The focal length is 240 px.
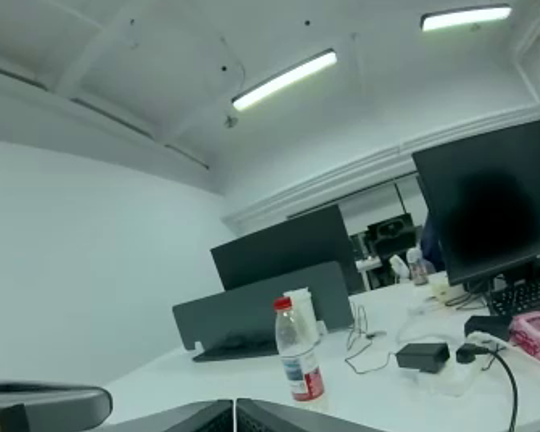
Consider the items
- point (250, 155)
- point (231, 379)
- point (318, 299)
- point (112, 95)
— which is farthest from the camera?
point (250, 155)

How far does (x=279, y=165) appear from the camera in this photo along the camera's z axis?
3.766 m

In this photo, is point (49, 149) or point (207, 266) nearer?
point (49, 149)

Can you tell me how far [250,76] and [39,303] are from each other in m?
3.194

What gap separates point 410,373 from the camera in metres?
0.389

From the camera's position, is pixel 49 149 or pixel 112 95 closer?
pixel 49 149

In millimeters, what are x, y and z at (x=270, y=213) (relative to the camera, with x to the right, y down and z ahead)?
(1, -40, 3774)

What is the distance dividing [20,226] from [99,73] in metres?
1.818

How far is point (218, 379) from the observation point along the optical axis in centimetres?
61.8

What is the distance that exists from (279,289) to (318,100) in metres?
3.424

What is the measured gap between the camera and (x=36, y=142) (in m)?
1.557

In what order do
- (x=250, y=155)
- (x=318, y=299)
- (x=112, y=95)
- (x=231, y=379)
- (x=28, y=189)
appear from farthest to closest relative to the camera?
(x=250, y=155) > (x=112, y=95) > (x=28, y=189) > (x=318, y=299) > (x=231, y=379)

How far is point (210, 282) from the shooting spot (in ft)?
9.035

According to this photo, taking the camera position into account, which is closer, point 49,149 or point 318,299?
point 318,299

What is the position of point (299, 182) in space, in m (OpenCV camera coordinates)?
(0.402, -0.462, 3.470)

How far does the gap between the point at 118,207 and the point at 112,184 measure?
254mm

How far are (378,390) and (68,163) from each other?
2.560 m

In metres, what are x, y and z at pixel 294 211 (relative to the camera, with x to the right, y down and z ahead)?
(0.361, -0.064, 3.708)

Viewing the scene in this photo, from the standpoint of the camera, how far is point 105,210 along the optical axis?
75.91 inches

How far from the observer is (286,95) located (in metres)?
3.386

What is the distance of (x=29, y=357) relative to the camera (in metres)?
0.887

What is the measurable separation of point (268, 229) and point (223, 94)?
2.408m

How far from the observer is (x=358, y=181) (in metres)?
3.382
